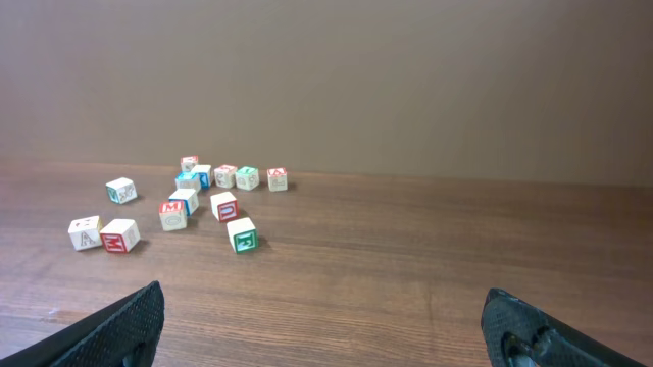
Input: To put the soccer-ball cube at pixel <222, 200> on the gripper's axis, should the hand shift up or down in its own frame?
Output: down
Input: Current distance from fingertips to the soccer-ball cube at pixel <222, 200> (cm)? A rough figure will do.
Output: 41 cm
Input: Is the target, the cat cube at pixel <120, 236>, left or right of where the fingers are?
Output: left
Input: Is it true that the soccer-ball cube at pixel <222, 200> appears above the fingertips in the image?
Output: yes
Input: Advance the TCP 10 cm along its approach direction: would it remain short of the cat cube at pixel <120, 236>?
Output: yes
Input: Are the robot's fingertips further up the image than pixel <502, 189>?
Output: no
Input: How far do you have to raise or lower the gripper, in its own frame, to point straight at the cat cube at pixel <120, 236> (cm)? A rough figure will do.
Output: down 16 cm
